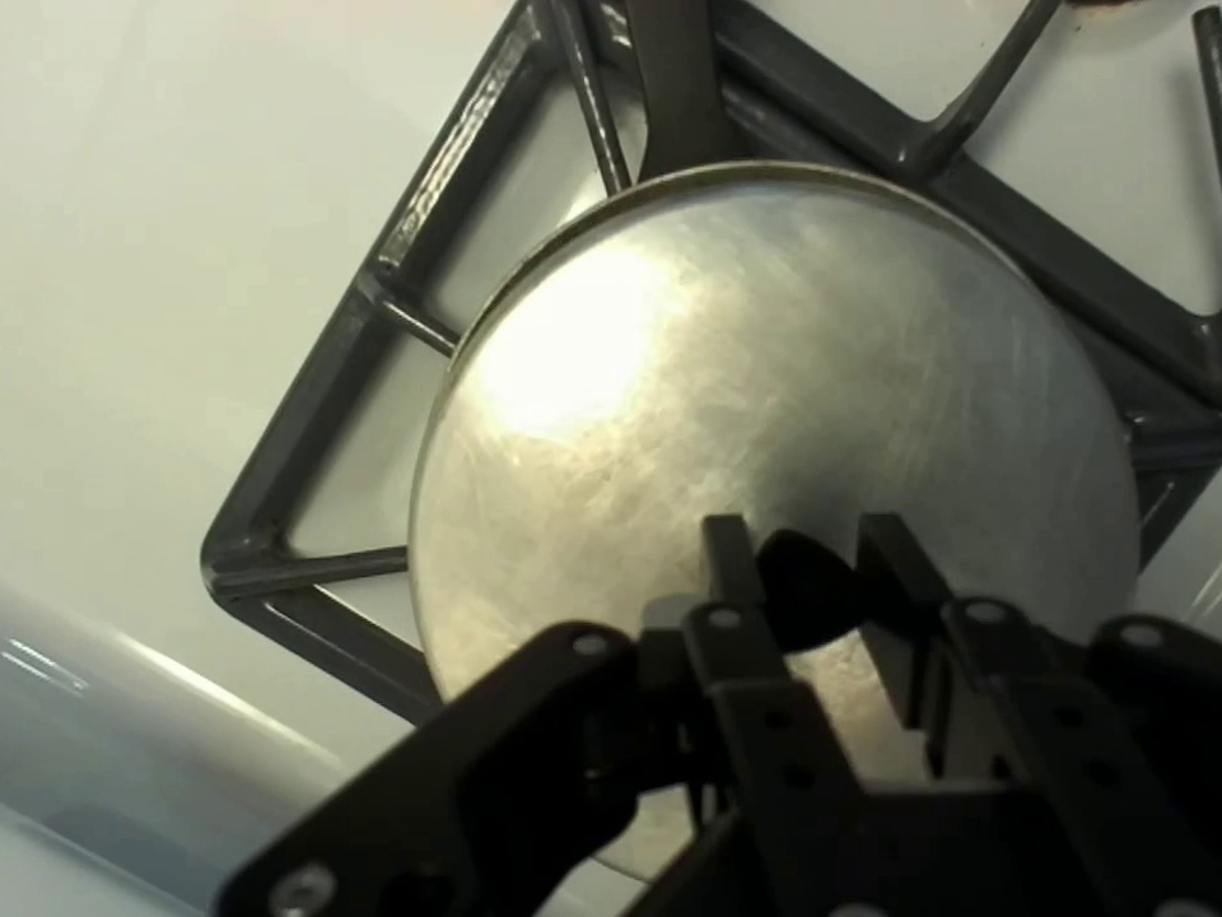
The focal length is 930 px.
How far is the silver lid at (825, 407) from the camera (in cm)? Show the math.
Actual size ≈ 14.0 cm
Opposite edges: (424, 445), (1100, 382)
Apparent size = √((1100 - 424)² + (445 - 382)²) = 679 px
Distance = focal length × actual size / apparent size = 930 × 14.0 / 679 = 19.2 cm
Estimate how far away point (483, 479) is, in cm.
19.4
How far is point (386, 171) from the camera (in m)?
0.290
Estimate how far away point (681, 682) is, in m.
0.121
